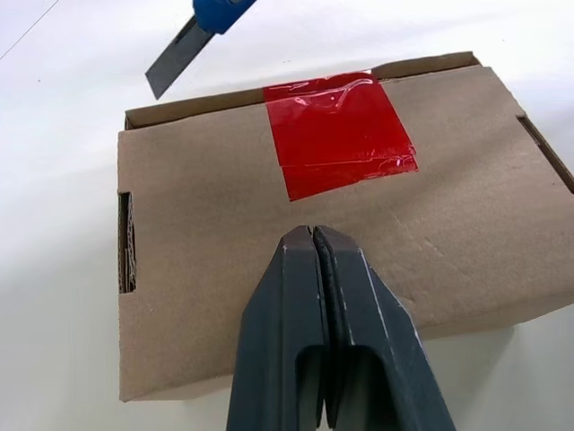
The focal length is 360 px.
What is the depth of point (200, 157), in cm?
11.9
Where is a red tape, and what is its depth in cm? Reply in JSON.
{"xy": [339, 135], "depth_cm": 12.2}
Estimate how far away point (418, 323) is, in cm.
9.0
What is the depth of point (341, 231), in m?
0.104
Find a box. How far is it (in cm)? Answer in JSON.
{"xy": [467, 235], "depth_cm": 10.1}
